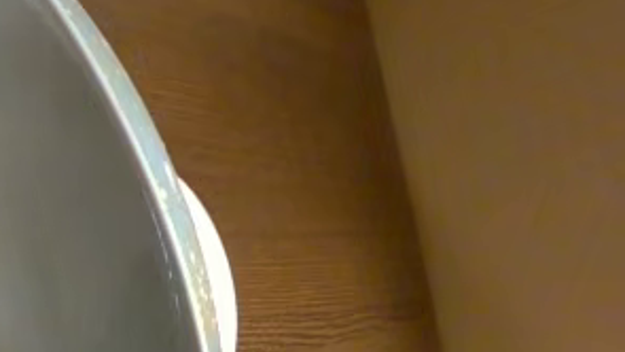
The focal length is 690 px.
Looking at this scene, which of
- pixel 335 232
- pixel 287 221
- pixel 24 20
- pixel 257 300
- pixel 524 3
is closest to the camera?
pixel 24 20

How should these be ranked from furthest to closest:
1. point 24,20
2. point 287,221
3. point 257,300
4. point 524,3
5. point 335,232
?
1. point 524,3
2. point 335,232
3. point 287,221
4. point 257,300
5. point 24,20

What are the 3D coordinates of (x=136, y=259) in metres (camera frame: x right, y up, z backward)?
(-0.026, -0.012, -0.100)

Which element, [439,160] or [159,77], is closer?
[159,77]

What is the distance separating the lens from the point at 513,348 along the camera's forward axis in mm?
662

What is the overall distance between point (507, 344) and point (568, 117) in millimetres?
213

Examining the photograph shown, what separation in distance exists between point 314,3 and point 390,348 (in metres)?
0.340

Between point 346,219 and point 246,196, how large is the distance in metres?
0.135

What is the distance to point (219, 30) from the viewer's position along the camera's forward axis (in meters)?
0.551

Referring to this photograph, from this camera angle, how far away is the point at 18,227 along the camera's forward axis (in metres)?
0.101

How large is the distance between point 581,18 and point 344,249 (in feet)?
0.972

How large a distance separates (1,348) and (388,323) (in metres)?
0.554

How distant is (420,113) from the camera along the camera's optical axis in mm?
732

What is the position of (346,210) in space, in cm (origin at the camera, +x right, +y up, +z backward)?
(2.8, -3.1, -63.5)

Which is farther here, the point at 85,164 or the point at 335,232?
the point at 335,232

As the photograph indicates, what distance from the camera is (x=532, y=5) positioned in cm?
67.2

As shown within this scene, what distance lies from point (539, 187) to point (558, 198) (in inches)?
0.74

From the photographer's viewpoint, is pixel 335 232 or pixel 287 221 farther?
pixel 335 232

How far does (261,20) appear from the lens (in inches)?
24.00

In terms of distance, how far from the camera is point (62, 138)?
0.095 metres

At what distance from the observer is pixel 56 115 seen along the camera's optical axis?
0.094m

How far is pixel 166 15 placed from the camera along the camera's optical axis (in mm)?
503

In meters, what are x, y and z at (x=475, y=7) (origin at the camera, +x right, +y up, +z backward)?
(0.159, 0.168, -0.706)
